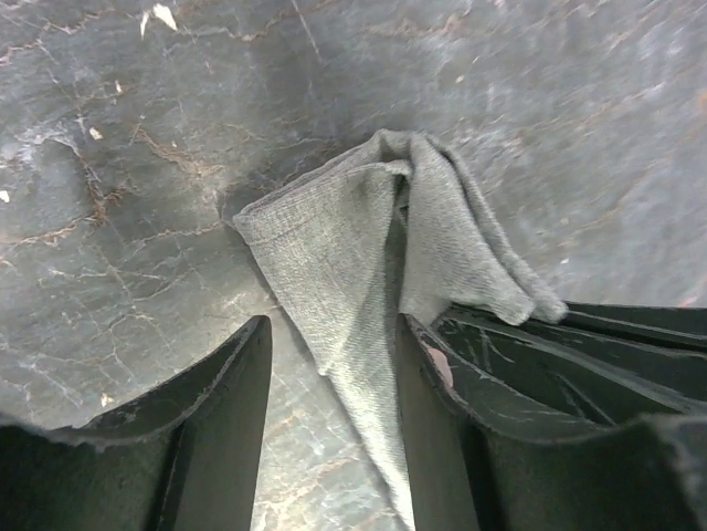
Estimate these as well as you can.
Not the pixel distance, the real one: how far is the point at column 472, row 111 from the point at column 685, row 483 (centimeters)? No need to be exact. 21 cm.
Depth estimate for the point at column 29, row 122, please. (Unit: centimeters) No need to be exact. 13 cm.
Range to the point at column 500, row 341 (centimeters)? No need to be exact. 14 cm.
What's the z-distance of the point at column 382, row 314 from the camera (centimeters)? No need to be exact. 19 cm.
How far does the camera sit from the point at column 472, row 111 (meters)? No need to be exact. 0.22 m.
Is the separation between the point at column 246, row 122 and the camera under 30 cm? Yep.
